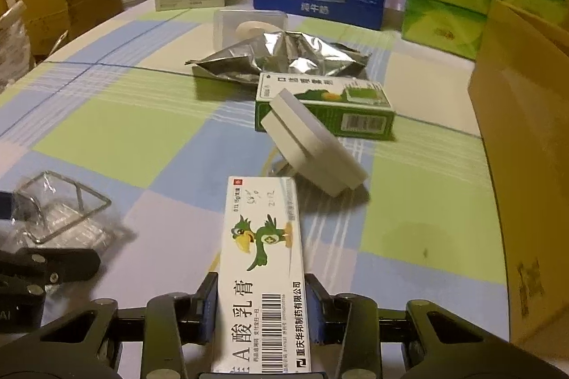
Scanning upward from the bottom edge of the image, which of the green parrot or the crumpled silver foil pouch do you hit first?
the green parrot

Would it be a mistake to say the white plug adapter is farther from the camera than the white roll?
yes

If you swept your eyes up from the bottom edge of the picture, which of the white plug adapter or the crumpled silver foil pouch would you come to first?
the white plug adapter

Using a camera frame where z increases straight out from the lens, is the z value of the white roll larger than that of the white plug adapter?
yes

